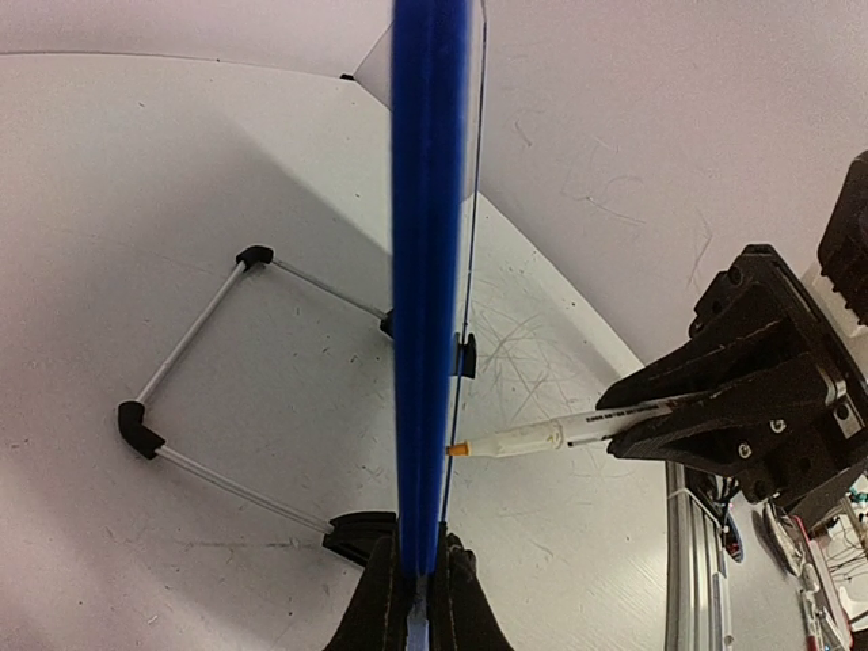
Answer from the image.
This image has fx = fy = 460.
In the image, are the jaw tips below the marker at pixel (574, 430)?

Yes.

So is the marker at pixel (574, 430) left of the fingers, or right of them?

Right, that's it.

